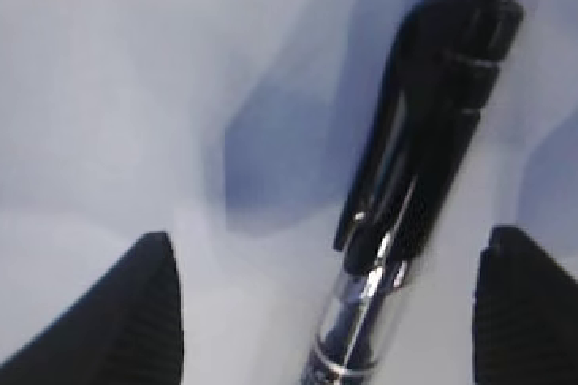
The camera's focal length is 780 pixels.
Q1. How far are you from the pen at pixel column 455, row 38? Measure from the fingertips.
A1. 0.039m

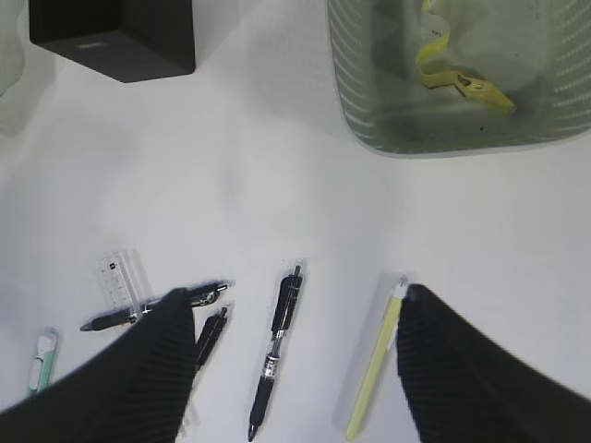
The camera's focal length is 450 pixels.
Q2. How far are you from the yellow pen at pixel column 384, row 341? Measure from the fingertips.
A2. 0.238m

